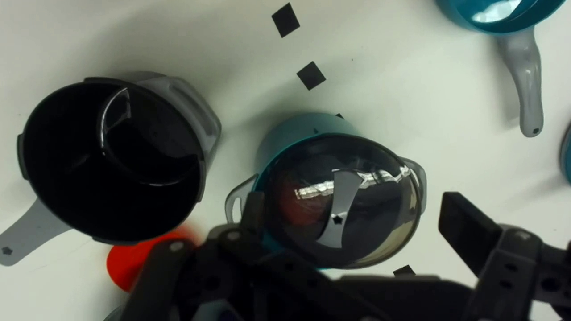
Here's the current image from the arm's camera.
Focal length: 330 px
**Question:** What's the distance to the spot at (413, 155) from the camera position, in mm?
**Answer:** Depth: 320 mm.

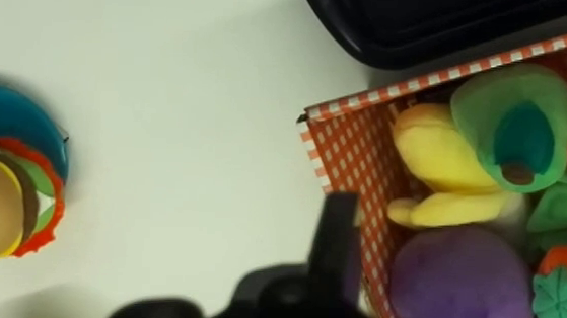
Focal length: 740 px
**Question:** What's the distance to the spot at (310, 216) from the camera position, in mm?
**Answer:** Depth: 521 mm.

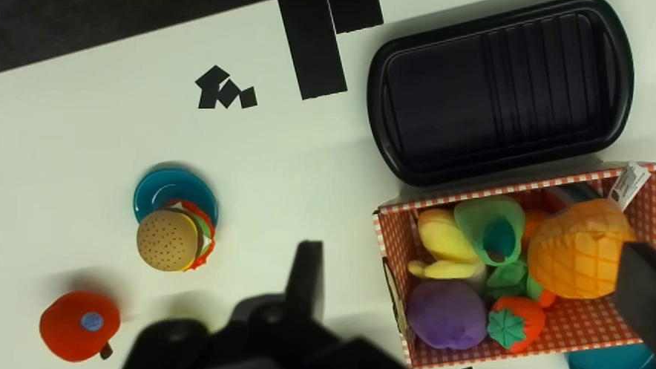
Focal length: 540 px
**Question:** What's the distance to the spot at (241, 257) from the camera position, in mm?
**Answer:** Depth: 658 mm.

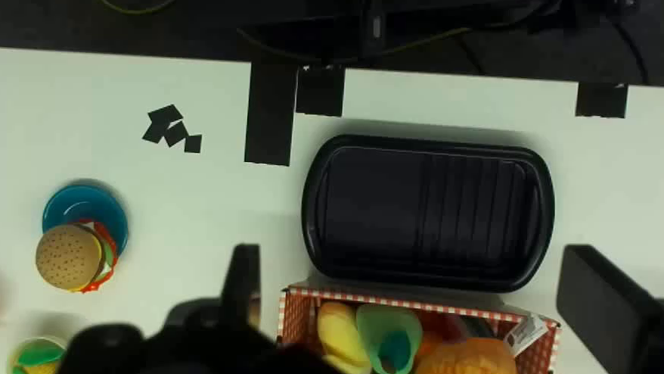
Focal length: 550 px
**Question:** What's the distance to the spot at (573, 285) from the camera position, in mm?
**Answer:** Depth: 154 mm.

